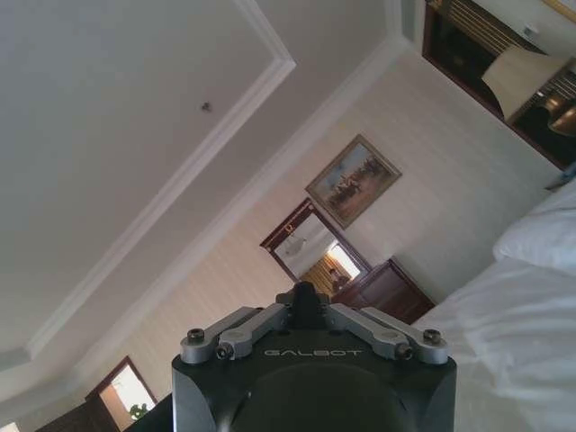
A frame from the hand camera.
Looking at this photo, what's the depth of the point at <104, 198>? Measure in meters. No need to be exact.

roughly 2.65 meters

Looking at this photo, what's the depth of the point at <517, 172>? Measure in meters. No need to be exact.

roughly 3.16 meters

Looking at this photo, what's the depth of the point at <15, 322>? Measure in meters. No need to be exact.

roughly 3.06 meters

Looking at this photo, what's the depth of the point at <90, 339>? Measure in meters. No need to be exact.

roughly 4.15 meters

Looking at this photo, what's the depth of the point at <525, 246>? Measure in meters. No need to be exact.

roughly 1.14 meters

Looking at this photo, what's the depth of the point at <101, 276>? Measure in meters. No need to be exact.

roughly 3.27 meters

